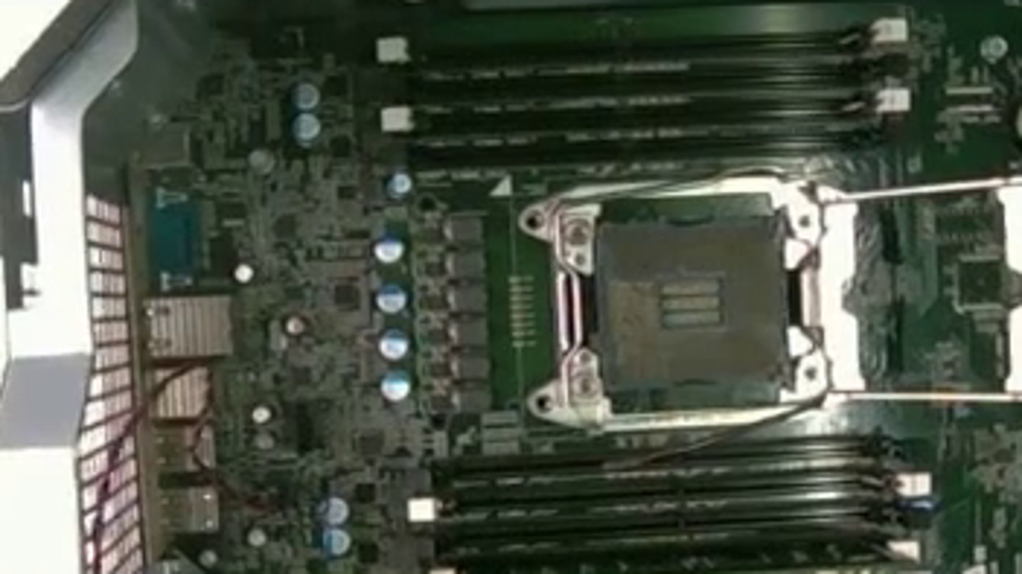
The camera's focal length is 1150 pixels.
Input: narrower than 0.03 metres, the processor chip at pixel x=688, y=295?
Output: no
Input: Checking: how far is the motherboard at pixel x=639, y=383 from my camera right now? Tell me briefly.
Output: Depth: 0.351 metres.
